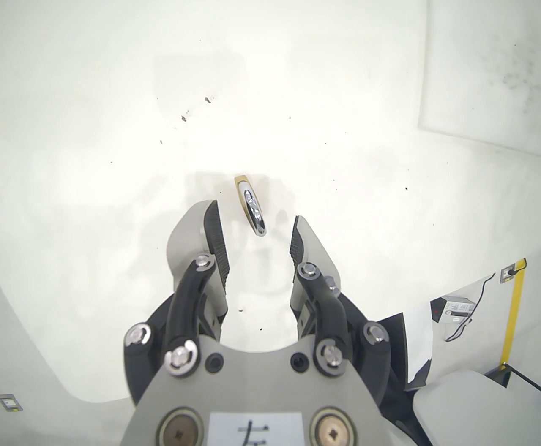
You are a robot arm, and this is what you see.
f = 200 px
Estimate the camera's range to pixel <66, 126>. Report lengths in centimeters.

Somewhere near 14 centimeters.

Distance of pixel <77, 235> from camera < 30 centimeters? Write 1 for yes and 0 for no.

1

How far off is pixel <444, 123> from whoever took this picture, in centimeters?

The camera is 18 centimeters from pixel <444, 123>.

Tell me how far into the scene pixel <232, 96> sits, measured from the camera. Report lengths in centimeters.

It's about 15 centimeters away.

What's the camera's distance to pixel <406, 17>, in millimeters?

It's about 156 millimeters away.

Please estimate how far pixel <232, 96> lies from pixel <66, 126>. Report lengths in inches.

Around 5 inches, point to point.

